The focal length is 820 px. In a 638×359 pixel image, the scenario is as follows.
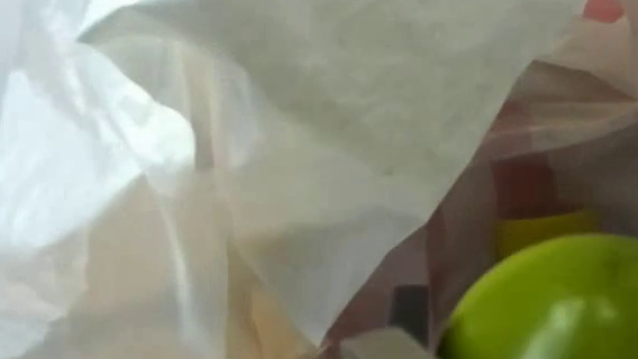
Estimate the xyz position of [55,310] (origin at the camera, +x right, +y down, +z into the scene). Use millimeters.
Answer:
(-71, 36, 238)

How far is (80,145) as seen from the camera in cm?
24.1

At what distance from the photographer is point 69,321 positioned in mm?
238

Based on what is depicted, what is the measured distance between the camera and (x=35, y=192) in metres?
0.245

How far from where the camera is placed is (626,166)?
27.1 centimetres

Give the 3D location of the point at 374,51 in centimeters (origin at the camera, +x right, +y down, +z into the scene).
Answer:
(1.2, -2.8, 18.1)

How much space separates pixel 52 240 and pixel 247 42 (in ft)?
0.302

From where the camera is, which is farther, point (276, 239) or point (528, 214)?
point (528, 214)

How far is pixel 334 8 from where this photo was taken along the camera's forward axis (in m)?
0.175

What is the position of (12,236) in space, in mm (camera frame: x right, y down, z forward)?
(-83, 16, 242)

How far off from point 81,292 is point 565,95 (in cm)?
15.8

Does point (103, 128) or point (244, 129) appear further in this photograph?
point (103, 128)

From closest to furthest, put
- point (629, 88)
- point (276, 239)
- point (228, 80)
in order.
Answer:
point (228, 80) < point (276, 239) < point (629, 88)

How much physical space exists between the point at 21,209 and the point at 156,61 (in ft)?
0.246

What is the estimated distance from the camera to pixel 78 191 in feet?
0.768

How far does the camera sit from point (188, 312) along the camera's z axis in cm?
23.5

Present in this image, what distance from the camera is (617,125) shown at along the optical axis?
0.261 meters

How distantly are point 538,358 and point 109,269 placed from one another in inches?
5.36

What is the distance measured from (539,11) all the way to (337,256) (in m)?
0.079

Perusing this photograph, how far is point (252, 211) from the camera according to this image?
209 millimetres

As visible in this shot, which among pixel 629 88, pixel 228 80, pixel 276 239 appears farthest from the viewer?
pixel 629 88
